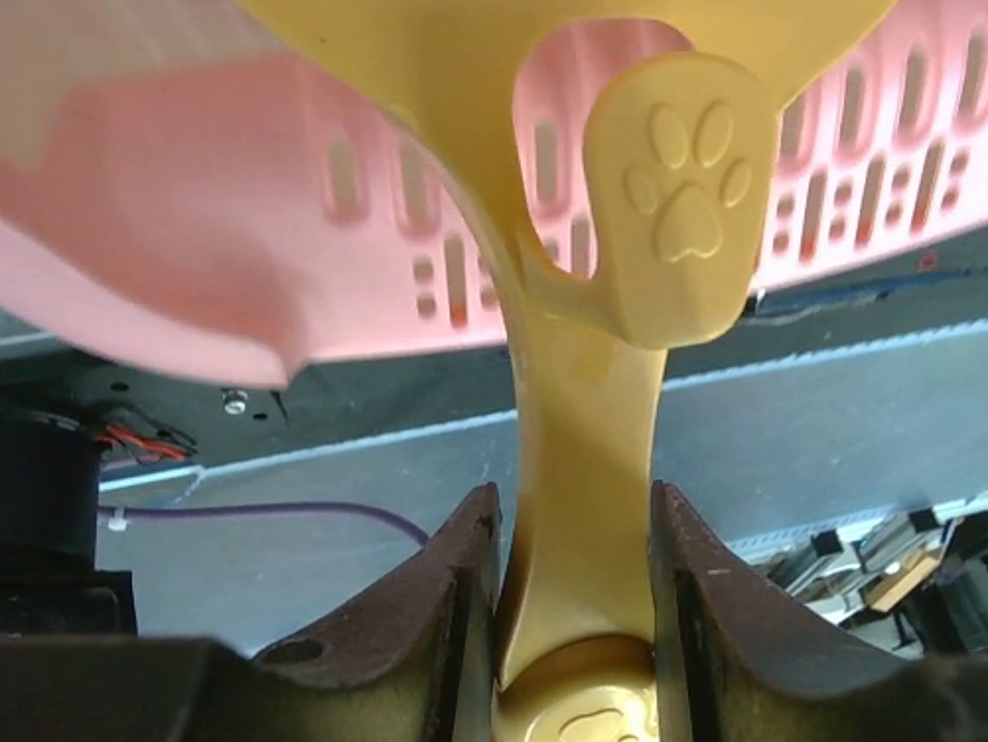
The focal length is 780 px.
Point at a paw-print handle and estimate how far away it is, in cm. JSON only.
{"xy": [683, 127], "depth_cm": 8.2}
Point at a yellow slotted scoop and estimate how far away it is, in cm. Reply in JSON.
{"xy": [424, 14], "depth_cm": 8.1}
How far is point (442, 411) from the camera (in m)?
0.383
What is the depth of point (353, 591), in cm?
58.6
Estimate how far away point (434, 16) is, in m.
0.081
